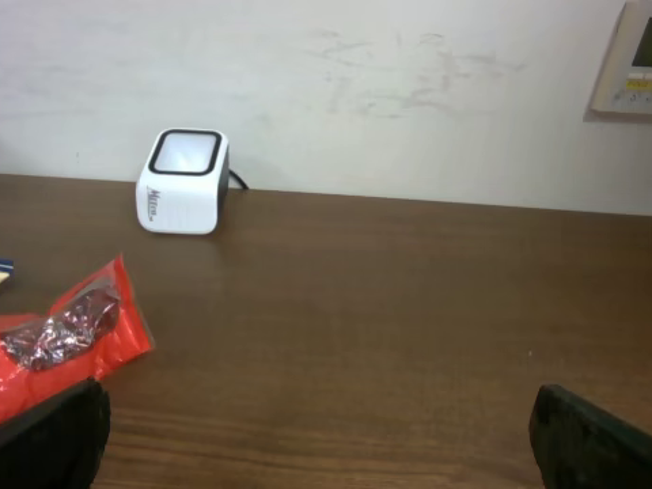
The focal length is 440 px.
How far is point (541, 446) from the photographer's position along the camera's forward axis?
3.61 inches

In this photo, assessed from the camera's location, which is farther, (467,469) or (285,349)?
(285,349)

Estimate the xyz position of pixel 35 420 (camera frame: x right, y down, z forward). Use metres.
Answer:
(-0.048, 0.029, 0.072)

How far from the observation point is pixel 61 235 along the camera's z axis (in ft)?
1.581

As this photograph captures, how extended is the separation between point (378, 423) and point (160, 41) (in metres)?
0.496

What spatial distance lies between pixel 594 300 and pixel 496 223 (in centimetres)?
17.2

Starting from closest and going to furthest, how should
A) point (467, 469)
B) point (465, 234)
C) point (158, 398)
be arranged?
point (467, 469) → point (158, 398) → point (465, 234)

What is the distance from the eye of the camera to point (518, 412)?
0.312 meters

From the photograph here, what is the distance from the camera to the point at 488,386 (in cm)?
33.2

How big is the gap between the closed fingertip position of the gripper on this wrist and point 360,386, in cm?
23.9

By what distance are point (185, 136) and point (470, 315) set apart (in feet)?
1.262

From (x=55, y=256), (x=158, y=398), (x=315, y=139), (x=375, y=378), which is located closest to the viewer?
(x=158, y=398)

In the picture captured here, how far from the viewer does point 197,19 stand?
517mm

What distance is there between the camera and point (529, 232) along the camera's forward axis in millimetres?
567

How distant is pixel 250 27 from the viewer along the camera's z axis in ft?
1.706

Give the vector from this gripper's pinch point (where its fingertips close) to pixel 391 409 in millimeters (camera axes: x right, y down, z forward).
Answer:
(48, 80, 212)

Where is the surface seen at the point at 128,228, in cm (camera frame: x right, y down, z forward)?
(-22.9, -1.8, 50.4)

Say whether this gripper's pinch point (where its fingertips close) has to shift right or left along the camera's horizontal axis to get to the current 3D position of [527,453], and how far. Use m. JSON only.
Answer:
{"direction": "right", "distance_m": 0.131}

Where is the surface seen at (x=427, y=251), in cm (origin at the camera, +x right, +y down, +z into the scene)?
(11.5, 0.8, 50.6)

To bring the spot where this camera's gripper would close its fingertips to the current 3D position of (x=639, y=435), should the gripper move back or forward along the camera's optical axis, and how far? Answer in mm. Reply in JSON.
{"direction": "back", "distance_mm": 25}

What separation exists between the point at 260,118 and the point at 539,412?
539mm

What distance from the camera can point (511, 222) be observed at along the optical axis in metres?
0.593

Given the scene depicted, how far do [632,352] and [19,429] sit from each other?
0.441 m

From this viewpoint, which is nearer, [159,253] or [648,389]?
[648,389]

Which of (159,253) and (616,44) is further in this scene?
(616,44)

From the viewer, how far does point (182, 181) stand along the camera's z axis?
476 mm

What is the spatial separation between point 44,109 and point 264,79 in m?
0.301
